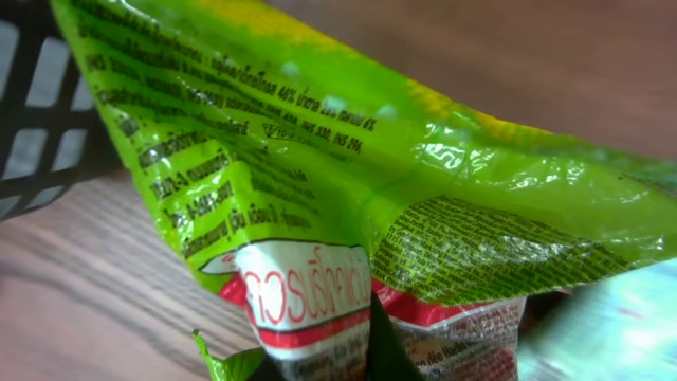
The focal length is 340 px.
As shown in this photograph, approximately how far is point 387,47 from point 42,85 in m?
0.167

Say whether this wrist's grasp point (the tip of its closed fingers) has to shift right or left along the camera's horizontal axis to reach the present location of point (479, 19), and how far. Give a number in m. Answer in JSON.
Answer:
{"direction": "right", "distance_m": 0.082}

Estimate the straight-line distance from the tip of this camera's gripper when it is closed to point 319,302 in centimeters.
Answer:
3.5

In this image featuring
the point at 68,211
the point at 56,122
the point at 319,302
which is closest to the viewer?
the point at 319,302

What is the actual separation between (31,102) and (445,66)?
200 mm

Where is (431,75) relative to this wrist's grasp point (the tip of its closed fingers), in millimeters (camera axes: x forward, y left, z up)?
(107, -55, 102)

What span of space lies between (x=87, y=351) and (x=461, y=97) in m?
0.304

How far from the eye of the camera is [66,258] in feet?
0.763

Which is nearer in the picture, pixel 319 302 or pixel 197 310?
pixel 319 302

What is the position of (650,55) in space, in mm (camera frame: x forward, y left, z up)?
(192, -175, 77)

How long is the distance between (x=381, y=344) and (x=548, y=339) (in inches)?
6.80

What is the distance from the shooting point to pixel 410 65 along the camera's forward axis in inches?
7.96

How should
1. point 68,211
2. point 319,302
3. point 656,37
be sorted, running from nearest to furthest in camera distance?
1. point 319,302
2. point 656,37
3. point 68,211

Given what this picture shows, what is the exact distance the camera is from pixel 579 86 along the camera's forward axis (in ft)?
0.643

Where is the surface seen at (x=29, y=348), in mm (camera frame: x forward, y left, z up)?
(243, 222, -112)

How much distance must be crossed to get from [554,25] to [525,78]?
0.033m

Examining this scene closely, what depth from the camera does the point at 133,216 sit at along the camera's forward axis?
0.739 feet

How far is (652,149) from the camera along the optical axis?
0.645 ft

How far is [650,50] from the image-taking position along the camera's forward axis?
0.629 ft

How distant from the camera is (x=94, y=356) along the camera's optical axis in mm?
240

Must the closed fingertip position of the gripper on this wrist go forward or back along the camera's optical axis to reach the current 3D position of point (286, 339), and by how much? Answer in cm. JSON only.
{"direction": "back", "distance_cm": 3.6}

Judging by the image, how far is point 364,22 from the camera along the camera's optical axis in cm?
20.2

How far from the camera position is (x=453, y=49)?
0.655 ft

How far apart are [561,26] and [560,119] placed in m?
0.052

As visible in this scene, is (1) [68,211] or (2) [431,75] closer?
(2) [431,75]

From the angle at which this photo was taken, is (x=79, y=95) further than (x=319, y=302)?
Yes

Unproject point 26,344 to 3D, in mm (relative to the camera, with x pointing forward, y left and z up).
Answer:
(243, 223, -109)
